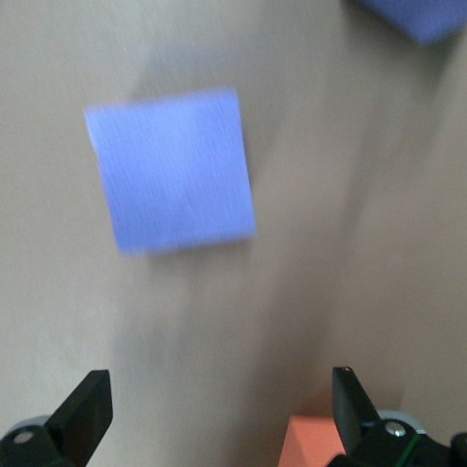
**Question:** Which wording, farther from or closer to, turns 'the orange block at (313, 443) is ___ the lens than the blue-purple block at (172, 165)' into a correct statement?
**Answer:** farther from

**Question:** Held up as a printed transparency and seen from its printed side, which side of the blue-purple block at (172, 165) would the orange block at (313, 443) be on, right or left?
**Answer:** right

**Question:** If this image were mirrored top-to-bottom, would the blue-purple block at (172, 165) then be to the right or left of the orange block at (313, 443)?
**Answer:** left

**Question:** Subtracting the camera distance of the blue-purple block at (172, 165) from that of the orange block at (313, 443), is the result positive or negative?
**Answer:** positive

